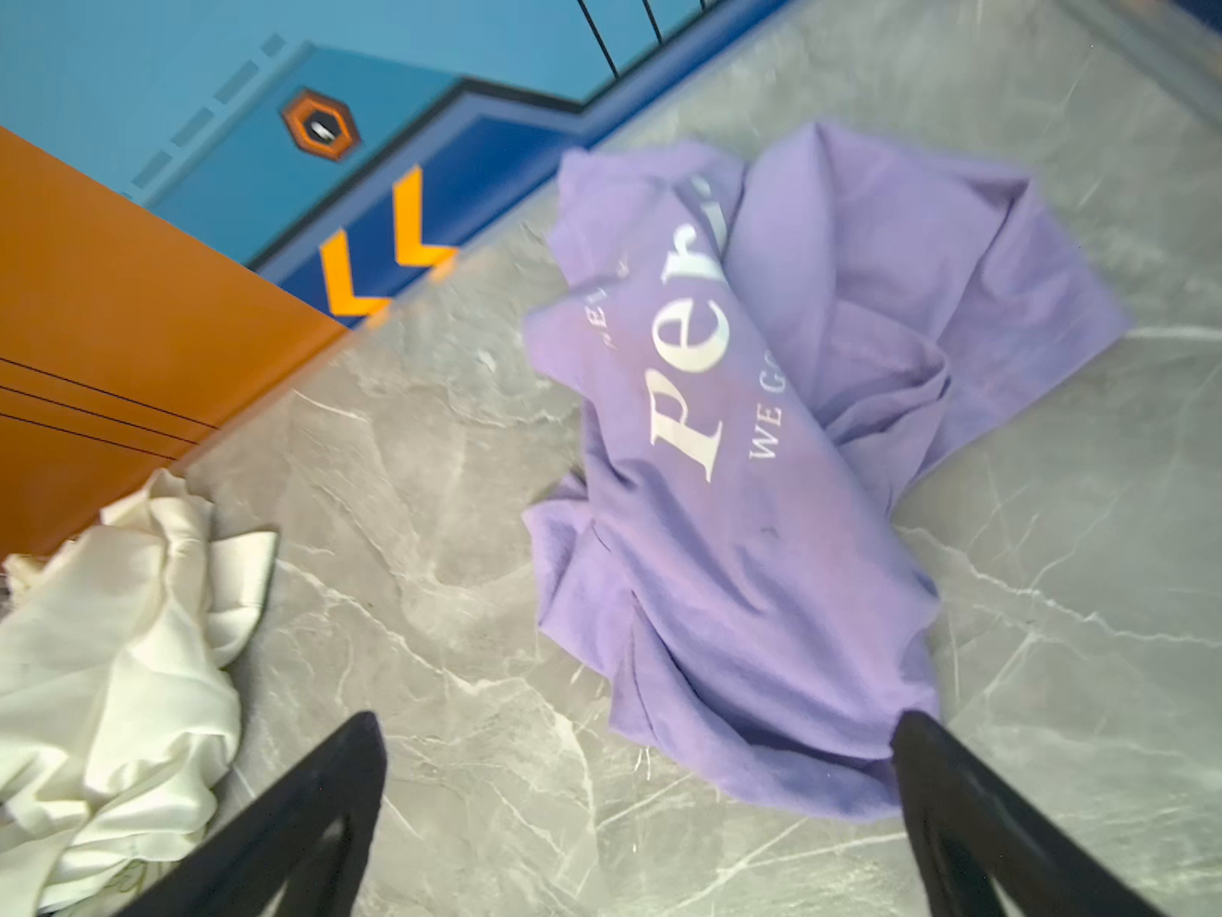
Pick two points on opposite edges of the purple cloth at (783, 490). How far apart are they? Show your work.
True size ~ 25.9 cm
Edges: (713, 782), (869, 138)
Size in pixels = sqrt((869 - 713)**2 + (782 - 138)**2) = 663 px
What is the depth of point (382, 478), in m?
0.387
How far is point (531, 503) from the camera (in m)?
0.321
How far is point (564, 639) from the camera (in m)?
0.265
